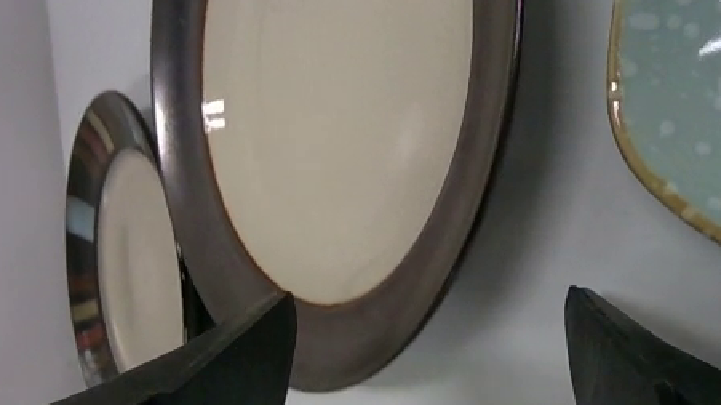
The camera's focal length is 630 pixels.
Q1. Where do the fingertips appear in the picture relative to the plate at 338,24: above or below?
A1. below

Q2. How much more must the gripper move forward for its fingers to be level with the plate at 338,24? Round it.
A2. 12 cm

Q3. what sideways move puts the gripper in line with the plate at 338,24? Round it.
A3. 4 cm left

